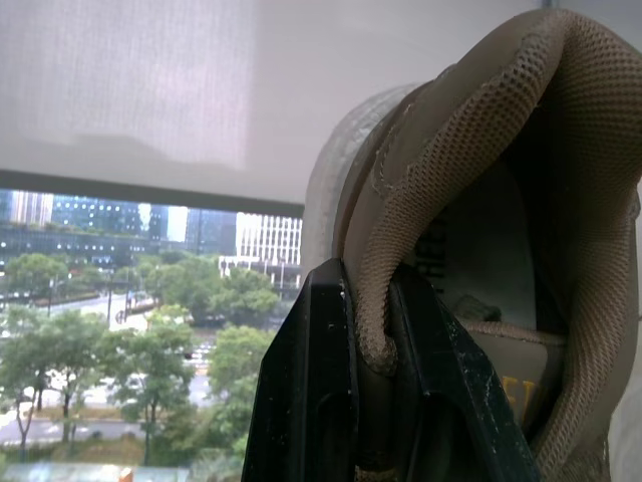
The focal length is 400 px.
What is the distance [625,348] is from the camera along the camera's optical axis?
85mm

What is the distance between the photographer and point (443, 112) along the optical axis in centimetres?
6.6

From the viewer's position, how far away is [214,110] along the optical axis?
680 mm

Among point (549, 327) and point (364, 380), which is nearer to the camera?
point (364, 380)

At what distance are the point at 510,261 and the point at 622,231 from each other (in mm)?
30

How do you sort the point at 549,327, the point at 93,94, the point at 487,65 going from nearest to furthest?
the point at 487,65 → the point at 549,327 → the point at 93,94

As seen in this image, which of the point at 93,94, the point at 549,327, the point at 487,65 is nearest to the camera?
the point at 487,65

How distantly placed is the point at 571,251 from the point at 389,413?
0.06 meters

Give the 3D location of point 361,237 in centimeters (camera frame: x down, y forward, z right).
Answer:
(-0.1, 7.8, 0.7)

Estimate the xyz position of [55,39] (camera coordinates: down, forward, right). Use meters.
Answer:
(-0.316, 0.617, -0.422)

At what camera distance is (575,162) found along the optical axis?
0.08m

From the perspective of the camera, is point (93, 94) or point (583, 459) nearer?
point (583, 459)

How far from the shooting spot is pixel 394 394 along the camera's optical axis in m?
0.07

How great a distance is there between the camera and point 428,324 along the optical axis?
0.224 feet

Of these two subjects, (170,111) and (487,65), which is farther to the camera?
(170,111)

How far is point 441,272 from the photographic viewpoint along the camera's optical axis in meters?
0.11

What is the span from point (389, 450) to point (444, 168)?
51 millimetres

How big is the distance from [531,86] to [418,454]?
0.200ft

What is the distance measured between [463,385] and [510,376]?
3.5 cm

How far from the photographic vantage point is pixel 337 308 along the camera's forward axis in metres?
0.07

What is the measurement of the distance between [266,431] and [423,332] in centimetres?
2.9

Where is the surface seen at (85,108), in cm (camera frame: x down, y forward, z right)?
(-21.4, 63.6, -38.6)

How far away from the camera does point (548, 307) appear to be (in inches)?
4.10
